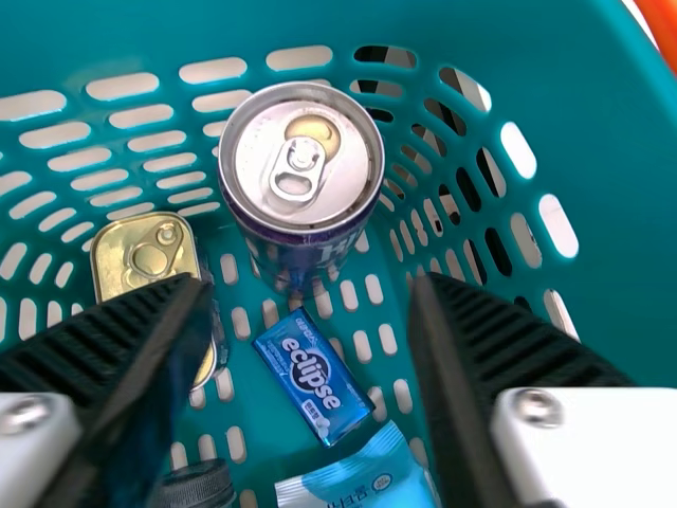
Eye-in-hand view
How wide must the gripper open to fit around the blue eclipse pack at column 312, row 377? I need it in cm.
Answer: 3.7 centimeters
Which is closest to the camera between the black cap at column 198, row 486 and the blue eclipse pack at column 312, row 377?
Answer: The black cap
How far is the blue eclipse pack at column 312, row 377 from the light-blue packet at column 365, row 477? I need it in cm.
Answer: 6.1 centimeters
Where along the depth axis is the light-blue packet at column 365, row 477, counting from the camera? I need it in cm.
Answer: 22.5 centimeters
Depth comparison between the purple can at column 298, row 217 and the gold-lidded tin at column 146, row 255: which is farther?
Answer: The gold-lidded tin
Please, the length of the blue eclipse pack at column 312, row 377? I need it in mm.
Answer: 75 millimeters
